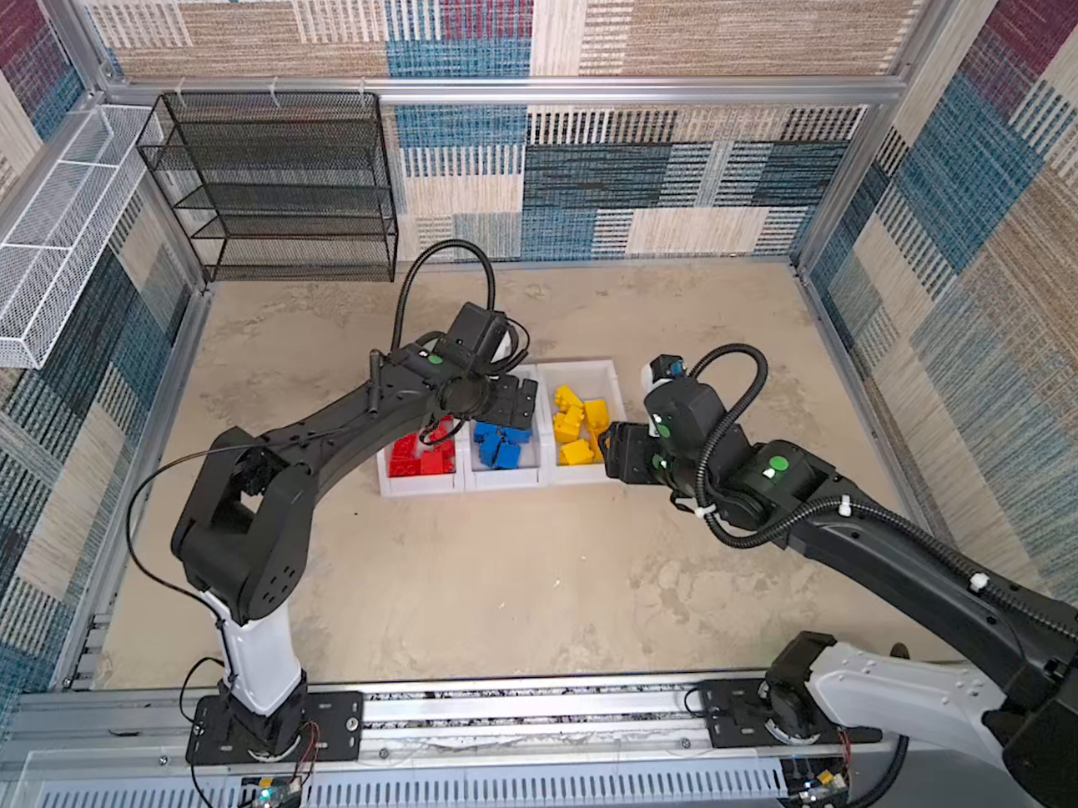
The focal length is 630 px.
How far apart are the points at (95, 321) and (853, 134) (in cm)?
124.1
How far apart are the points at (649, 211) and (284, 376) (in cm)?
72.3
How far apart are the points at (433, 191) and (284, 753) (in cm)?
85.3
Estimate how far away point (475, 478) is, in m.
0.90
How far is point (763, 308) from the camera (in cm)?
115.2
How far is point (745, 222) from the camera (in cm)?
120.5
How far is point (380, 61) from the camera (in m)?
0.94
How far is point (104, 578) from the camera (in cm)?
92.1
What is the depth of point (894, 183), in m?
1.00
